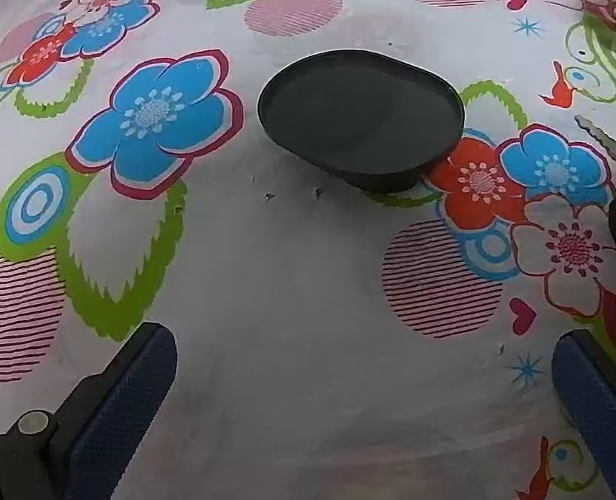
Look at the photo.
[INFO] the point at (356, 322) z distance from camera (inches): 5
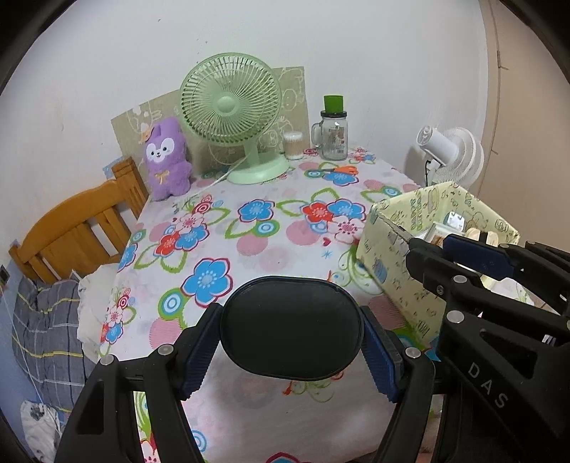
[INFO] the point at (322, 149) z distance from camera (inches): 22
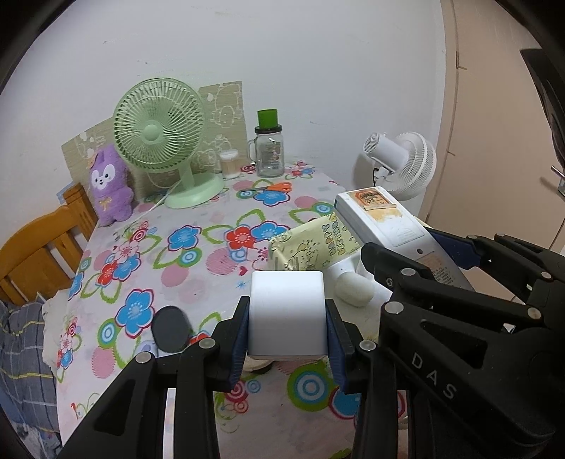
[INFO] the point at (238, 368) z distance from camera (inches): 3
